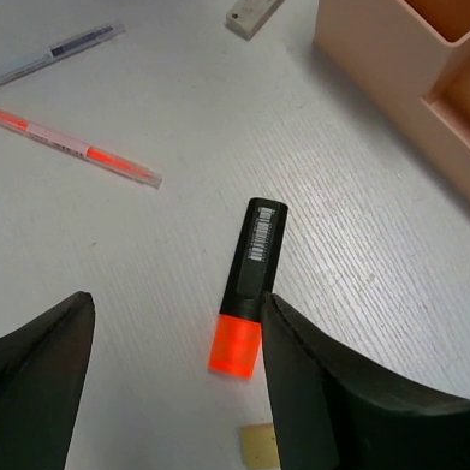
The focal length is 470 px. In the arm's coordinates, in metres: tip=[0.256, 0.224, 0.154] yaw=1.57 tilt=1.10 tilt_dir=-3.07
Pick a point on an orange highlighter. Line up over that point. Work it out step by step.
Orange highlighter: at (237, 341)
Going straight down, the gripper lands at: (215, 325)
Gap right in the image ≈ 0.012 m
Gap up in the image ≈ -0.009 m
Image right, in the arm's axes = (cos(yaw), sin(yaw)) = (cos(1.57), sin(1.57)) = (0.001, 1.000)
Image up, in the arm's axes = (-sin(yaw), cos(yaw)) = (-1.000, 0.001)
Move = gap right × image right + gap up × image up = 0.012 × (0.001, 1.000) + (-0.009) × (-1.000, 0.001) = (0.009, 0.012) m
Target = tip + move = (0.256, 0.224) + (0.009, 0.012) = (0.265, 0.236) m
Length of the move = √(0.009² + 0.012²) = 0.015 m
Lined up to begin with (within 0.02 m)? 0.015 < 0.02, so yes
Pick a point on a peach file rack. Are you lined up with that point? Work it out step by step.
Peach file rack: at (462, 46)
Going straight down, the gripper lands at: (215, 325)
Gap right in the image ≈ 0.118 m
Gap up in the image ≈ 0.119 m
Image right, in the arm's axes = (cos(yaw), sin(yaw)) = (cos(1.57), sin(1.57)) = (0.001, 1.000)
Image up, in the arm's axes = (-sin(yaw), cos(yaw)) = (-1.000, 0.001)
Move = gap right × image right + gap up × image up = 0.118 × (0.001, 1.000) + 0.119 × (-1.000, 0.001) = (-0.119, 0.118) m
Target = tip + move = (0.256, 0.224) + (-0.119, 0.118) = (0.137, 0.342) m
Length of the move = √((-0.119)² + 0.118²) = 0.168 m
Lined up (within 0.02 m)? 0.168 ≥ 0.02, so no
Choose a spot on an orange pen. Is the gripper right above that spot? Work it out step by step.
Orange pen: at (60, 142)
Going straight down, the gripper lands at: (215, 325)
Gap right in the image ≈ -0.105 m
Gap up in the image ≈ 0.122 m
Image right, in the arm's axes = (cos(yaw), sin(yaw)) = (cos(1.57), sin(1.57)) = (0.001, 1.000)
Image up, in the arm's axes = (-sin(yaw), cos(yaw)) = (-1.000, 0.001)
Move = gap right × image right + gap up × image up = -0.105 × (0.001, 1.000) + 0.122 × (-1.000, 0.001) = (-0.122, -0.105) m
Target = tip + move = (0.256, 0.224) + (-0.122, -0.105) = (0.134, 0.119) m
Length of the move = √((-0.122)² + (-0.105)²) = 0.161 m
Lined up (within 0.02 m)? 0.161 ≥ 0.02, so no
